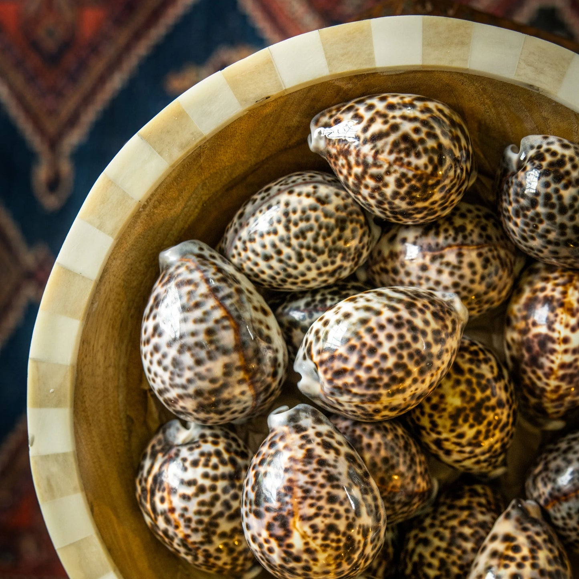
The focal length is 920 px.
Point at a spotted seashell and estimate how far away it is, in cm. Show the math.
Position in the image: (210, 339)
Opposite edges: (179, 244), (238, 420)
Span in the image = sqrt((238 - 179)^2 + (420 - 244)^2) = 186 px
True span ≈ 7.7 cm
Depth = focal length * true span / span in the image = 920 * 7.7 / 186 = 38.1 cm
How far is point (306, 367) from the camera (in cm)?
38.0
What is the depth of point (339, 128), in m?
0.39
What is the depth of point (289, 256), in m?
0.39
